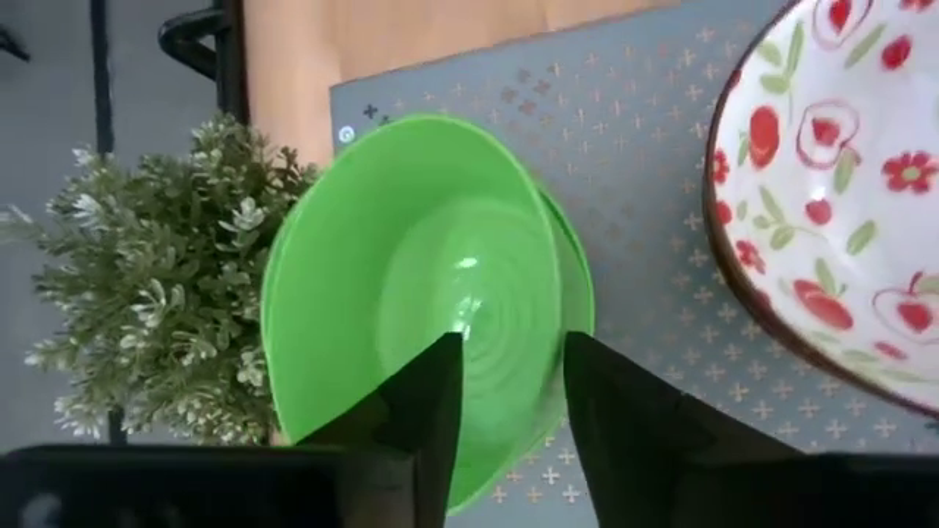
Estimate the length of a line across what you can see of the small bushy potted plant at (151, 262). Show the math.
Actual span ~ 14.0 cm
Edges: (139, 430), (160, 155)
Span in the image = sqrt((160 - 139)**2 + (430 - 155)**2) = 276 px
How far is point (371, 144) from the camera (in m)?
0.157
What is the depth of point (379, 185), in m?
0.167
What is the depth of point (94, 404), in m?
0.232
